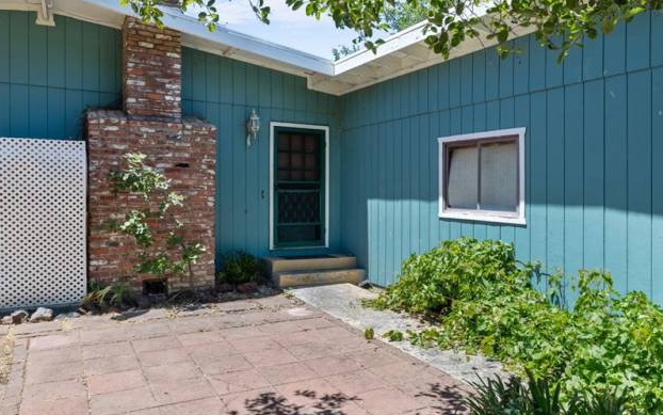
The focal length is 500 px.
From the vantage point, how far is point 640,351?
298 cm

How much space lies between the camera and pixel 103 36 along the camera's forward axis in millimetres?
6598

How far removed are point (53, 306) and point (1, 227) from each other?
1.03 meters

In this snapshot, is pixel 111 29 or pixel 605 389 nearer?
pixel 605 389

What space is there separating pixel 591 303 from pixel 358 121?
458 cm

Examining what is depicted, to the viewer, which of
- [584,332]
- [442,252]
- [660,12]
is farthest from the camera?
[442,252]

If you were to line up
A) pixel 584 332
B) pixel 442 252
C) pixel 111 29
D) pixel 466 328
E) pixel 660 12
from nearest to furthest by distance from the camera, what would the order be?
pixel 660 12, pixel 584 332, pixel 466 328, pixel 442 252, pixel 111 29

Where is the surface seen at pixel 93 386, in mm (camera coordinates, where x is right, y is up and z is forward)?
(-1695, -1275, 3672)

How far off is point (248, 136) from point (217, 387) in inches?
176

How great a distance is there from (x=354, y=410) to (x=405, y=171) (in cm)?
397

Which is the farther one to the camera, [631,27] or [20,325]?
[20,325]

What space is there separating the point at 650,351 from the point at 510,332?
1.36m

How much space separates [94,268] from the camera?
602cm

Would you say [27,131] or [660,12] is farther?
[27,131]

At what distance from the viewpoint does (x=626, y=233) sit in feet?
13.5

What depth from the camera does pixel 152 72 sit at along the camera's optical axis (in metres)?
6.42

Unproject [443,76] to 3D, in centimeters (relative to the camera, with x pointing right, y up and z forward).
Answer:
(136, 158, 600)

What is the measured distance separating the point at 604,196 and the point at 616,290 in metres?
0.80

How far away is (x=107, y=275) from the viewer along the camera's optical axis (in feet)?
19.9

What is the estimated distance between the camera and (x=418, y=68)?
20.9ft

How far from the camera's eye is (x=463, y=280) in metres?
5.01

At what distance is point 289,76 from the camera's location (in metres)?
7.74

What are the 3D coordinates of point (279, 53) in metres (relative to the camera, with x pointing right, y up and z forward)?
(-0.71, 2.13, 6.95)
